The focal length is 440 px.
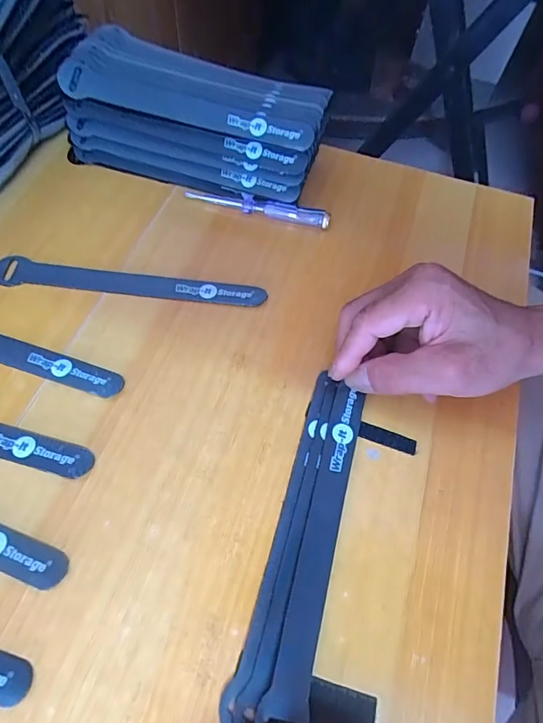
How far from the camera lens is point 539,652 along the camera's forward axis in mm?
339

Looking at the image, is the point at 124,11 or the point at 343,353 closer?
the point at 343,353

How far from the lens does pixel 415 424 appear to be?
286 millimetres

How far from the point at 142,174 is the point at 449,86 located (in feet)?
1.951

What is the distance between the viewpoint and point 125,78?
33.7 centimetres

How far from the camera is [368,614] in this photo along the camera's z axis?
0.232 meters

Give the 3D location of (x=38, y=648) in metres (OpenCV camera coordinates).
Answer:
(-0.116, 0.143, 0.220)

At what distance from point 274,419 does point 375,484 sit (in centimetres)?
7.3

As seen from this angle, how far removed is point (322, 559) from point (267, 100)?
321mm

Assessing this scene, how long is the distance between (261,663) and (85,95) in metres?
0.398

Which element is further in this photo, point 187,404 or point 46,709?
point 187,404

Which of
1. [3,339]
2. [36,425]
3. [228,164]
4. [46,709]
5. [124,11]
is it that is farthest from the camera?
[124,11]

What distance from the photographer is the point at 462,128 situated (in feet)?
3.867

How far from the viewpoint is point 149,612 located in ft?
0.752

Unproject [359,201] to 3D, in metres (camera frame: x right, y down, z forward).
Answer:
(0.080, -0.145, 0.404)

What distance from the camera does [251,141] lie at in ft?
1.094

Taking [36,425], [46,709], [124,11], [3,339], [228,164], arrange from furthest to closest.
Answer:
1. [124,11]
2. [228,164]
3. [3,339]
4. [36,425]
5. [46,709]

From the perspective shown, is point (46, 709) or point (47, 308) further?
point (47, 308)

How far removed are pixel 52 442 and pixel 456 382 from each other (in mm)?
239

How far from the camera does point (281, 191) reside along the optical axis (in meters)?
0.355

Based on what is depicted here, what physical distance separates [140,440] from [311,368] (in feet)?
0.392

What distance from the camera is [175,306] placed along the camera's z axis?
1.052ft

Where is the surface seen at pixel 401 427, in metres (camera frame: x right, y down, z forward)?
(0.083, 0.042, 0.285)
